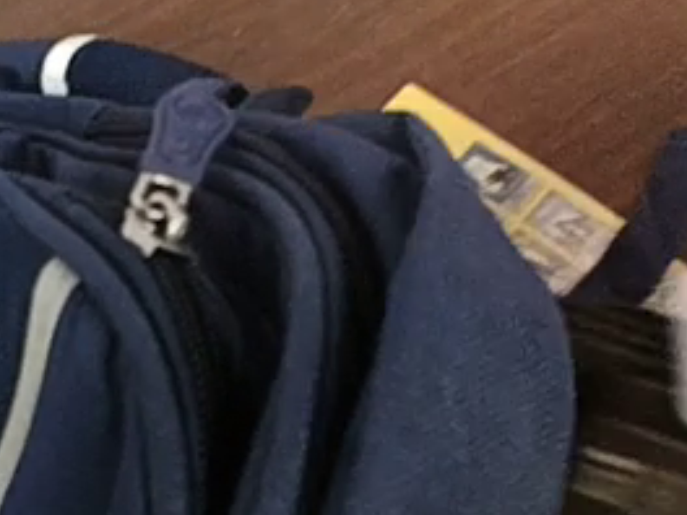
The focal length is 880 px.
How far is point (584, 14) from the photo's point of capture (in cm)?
39.5

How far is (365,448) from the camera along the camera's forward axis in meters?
0.093

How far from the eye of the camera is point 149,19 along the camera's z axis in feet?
1.344

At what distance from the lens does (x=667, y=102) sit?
1.206ft

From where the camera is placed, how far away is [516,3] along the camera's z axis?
0.399 metres

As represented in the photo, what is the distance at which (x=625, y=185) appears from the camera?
34.7 centimetres

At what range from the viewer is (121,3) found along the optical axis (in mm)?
417

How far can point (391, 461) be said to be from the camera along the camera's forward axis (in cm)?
9.2

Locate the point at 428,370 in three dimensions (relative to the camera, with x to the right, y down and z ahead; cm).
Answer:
(1.0, 1.3, 9.8)

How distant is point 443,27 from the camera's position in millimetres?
393
